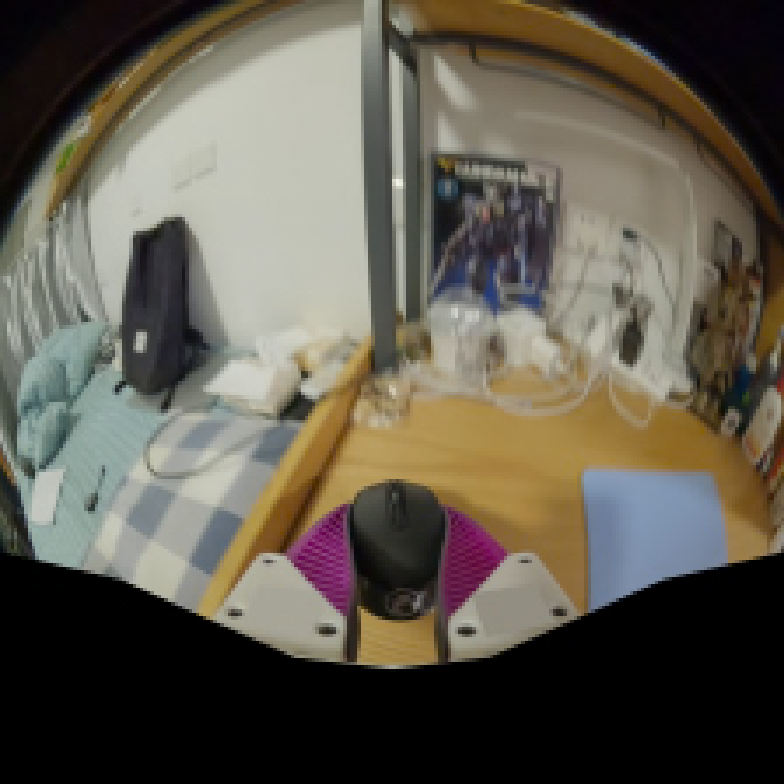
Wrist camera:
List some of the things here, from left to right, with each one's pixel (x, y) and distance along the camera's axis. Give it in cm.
black backpack: [162, 348], 60.9 cm
blue plaid blanket: [166, 530], 25.4 cm
white tissue pack: [253, 386], 48.1 cm
white cable: [435, 386], 39.7 cm
clear plastic container: [460, 323], 37.0 cm
white cable: [519, 407], 36.7 cm
black power adapter: [631, 341], 34.6 cm

